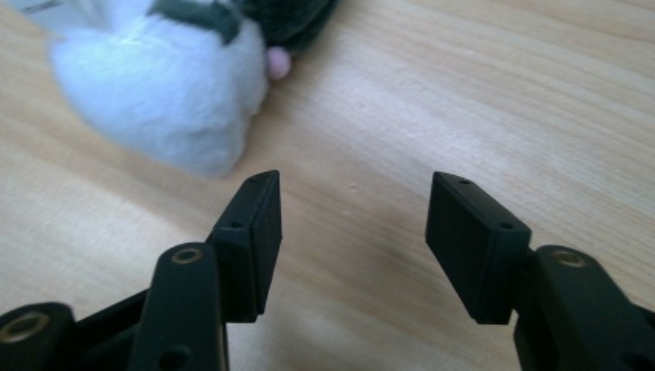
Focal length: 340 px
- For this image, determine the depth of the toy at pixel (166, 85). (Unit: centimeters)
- 7.7 centimeters
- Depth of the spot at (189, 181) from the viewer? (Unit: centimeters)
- 12.2 centimeters
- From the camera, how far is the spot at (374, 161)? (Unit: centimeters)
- 12.5 centimeters
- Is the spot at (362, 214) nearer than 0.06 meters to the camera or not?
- no
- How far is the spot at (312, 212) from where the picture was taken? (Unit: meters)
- 0.122 meters
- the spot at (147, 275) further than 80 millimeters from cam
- yes
